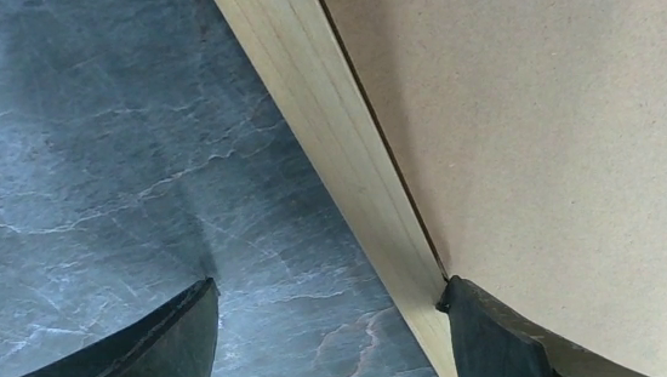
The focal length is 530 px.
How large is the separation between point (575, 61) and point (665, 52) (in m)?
0.021

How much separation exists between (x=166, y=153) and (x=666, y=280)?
16.2 centimetres

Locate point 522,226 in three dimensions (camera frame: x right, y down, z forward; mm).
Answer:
(53, 11, 146)

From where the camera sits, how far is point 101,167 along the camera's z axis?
0.123m

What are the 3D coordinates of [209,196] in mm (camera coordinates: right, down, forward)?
(-31, 2, 133)

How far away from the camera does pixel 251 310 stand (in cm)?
16.4

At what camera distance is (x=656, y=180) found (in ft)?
0.462

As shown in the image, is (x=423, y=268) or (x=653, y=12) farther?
(x=423, y=268)

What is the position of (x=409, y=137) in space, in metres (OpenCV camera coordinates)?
(0.018, -0.012, 0.123)

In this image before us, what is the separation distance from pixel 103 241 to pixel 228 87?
0.056 m

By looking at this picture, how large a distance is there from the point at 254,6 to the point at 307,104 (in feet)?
0.073

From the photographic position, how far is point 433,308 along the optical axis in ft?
0.508

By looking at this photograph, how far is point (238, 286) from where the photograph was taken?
156 mm

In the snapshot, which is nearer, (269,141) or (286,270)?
(269,141)

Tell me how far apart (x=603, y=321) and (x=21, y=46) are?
7.49 inches

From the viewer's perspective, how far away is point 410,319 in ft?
0.504

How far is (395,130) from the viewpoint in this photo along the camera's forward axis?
121 millimetres

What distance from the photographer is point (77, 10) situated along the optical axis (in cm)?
10.1

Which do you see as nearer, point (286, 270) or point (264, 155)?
point (264, 155)

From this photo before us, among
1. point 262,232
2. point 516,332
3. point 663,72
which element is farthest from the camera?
point 262,232

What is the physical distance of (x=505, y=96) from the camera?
0.391 feet

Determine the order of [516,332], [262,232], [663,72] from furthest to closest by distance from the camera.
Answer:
[262,232] > [663,72] > [516,332]
